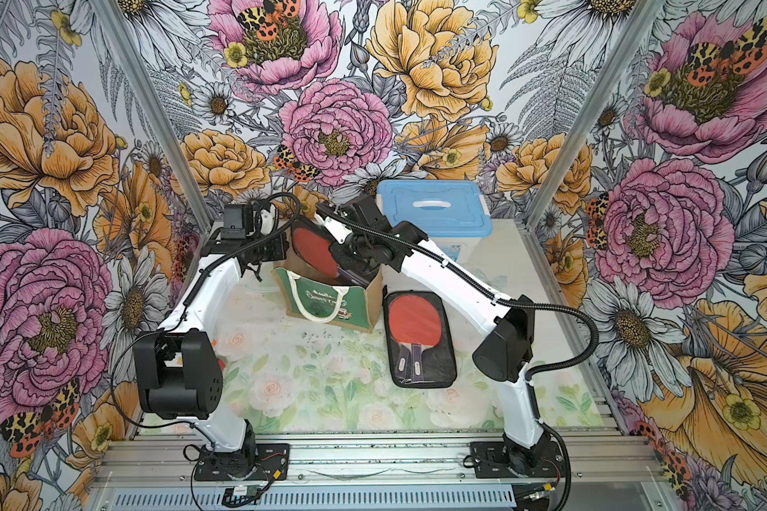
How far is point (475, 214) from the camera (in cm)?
102.2
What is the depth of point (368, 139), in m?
1.039
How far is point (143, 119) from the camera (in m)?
0.913
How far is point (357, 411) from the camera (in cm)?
82.7
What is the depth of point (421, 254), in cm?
57.1
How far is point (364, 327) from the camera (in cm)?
93.6
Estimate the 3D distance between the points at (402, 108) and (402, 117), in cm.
2.6
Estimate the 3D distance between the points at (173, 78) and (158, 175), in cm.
26.7
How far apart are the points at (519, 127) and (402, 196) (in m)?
0.393
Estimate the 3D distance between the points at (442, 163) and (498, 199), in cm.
27.6
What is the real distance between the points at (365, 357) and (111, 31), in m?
0.987
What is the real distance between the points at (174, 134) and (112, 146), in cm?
23.8
